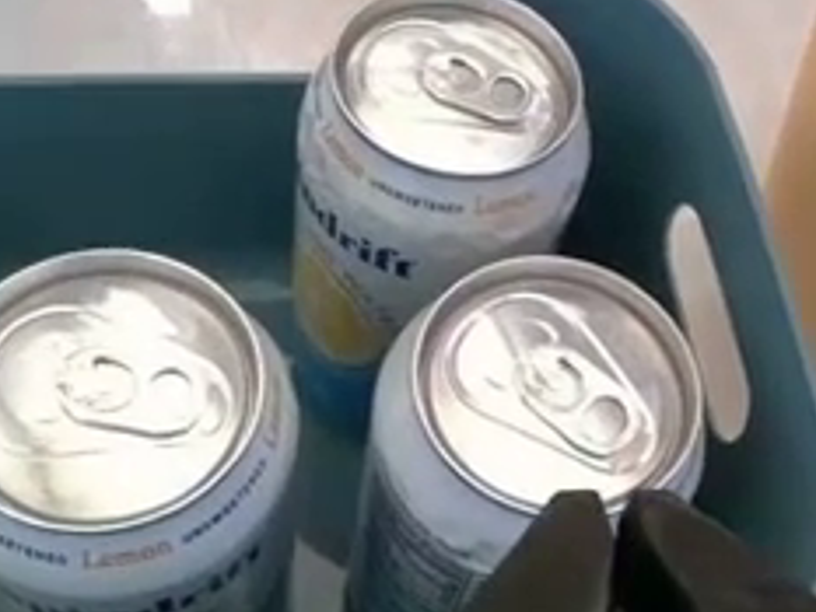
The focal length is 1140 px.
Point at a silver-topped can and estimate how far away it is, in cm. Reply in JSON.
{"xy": [439, 124], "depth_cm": 23.6}
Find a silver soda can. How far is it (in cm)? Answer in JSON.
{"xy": [113, 400], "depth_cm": 19.4}
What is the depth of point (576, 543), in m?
0.09
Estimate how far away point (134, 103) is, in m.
0.28
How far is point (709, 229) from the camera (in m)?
0.26
